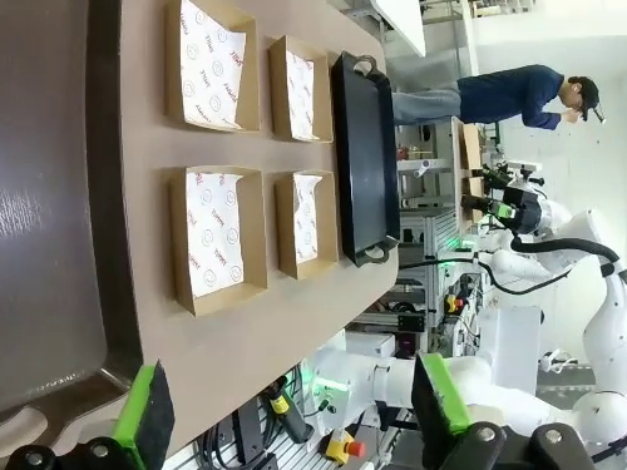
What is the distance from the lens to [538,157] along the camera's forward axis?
427.6 cm

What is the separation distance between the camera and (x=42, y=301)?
30.2cm

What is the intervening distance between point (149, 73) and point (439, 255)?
2.348 metres

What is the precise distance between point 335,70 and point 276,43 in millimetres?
210

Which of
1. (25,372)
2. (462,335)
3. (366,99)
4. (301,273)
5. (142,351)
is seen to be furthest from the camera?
(462,335)

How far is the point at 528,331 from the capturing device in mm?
2514

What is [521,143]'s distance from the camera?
14.143ft

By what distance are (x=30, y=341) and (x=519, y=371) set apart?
2.745m

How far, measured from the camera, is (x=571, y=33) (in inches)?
149.75

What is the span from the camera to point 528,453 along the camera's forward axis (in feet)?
0.300

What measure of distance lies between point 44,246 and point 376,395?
83.9 cm

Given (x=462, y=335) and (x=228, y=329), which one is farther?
(x=462, y=335)

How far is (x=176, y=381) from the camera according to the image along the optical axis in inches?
17.14

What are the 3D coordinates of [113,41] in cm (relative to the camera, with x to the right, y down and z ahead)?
(-16.6, -16.1, 33.1)

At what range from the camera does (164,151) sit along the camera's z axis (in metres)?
0.431

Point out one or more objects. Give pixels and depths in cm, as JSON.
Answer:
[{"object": "brown tray", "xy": [6, 192], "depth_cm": 27.4}, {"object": "table", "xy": [243, 330], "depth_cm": 54.9}]

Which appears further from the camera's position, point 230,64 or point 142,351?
point 230,64

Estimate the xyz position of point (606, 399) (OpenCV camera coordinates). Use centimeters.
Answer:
(58.0, 32.6, 73.0)
